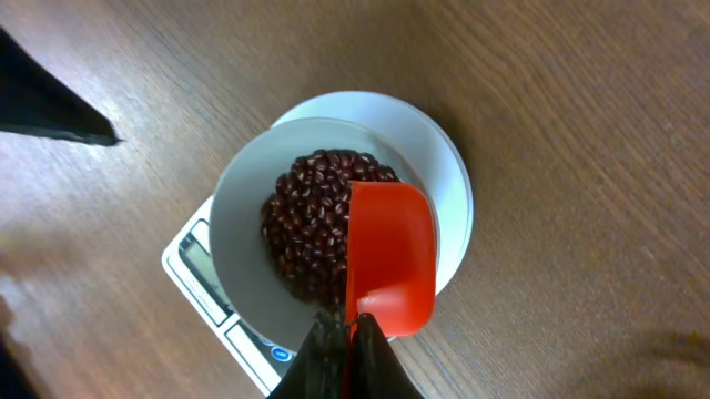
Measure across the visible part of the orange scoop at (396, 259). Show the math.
True size ≈ 2.9 cm
Opposite edges: (348, 258), (434, 261)
Size in pixels = sqrt((434 - 348)^2 + (261 - 258)^2) = 86 px
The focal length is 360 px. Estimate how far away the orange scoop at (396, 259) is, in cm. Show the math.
Depth = focal length * true size / size in pixels = 360 * 2.9 / 86 = 12.1 cm
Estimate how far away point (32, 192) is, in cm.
33.1
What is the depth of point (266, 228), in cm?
22.3
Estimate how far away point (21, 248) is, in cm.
34.0
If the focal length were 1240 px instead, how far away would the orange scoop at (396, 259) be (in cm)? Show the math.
Depth = focal length * true size / size in pixels = 1240 * 2.9 / 86 = 41.8 cm
